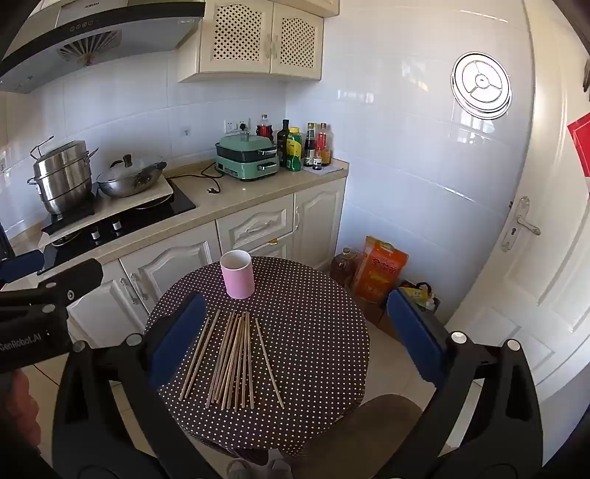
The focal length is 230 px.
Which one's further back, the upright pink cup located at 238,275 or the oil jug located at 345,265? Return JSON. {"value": "oil jug"}
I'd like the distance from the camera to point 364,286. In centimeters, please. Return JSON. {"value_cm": 138.0}
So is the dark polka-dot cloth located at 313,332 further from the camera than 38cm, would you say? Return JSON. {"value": true}
